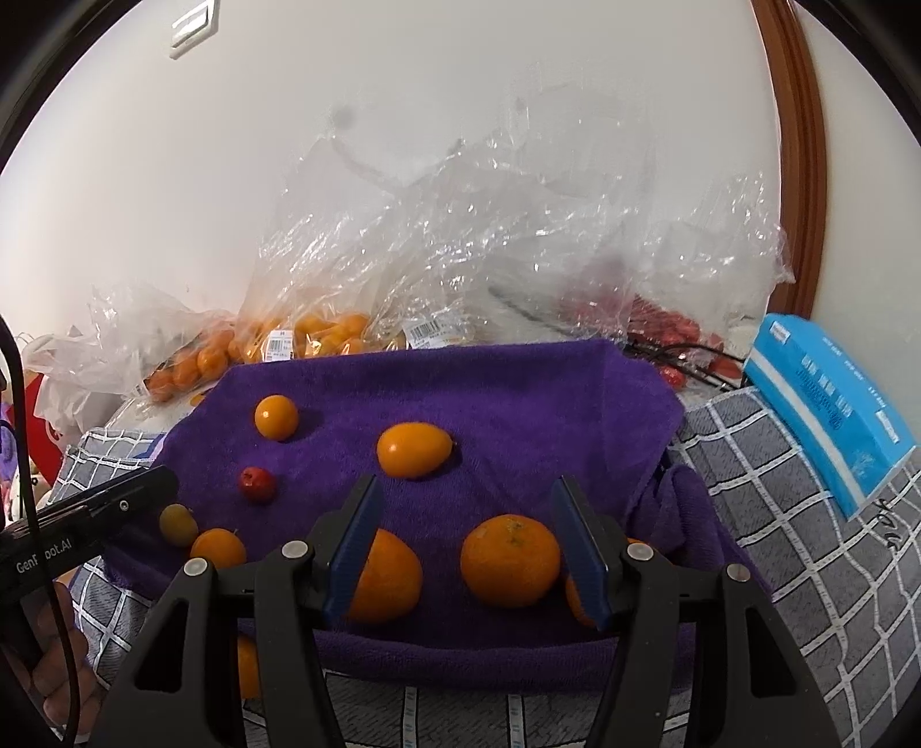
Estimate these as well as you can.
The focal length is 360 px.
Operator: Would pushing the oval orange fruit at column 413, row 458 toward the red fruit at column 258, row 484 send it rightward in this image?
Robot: no
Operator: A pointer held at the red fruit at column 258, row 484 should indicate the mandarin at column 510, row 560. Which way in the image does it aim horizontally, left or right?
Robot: right
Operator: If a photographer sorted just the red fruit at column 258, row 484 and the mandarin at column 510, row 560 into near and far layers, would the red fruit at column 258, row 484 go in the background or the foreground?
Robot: the background
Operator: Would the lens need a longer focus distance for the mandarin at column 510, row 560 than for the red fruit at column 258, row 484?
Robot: no
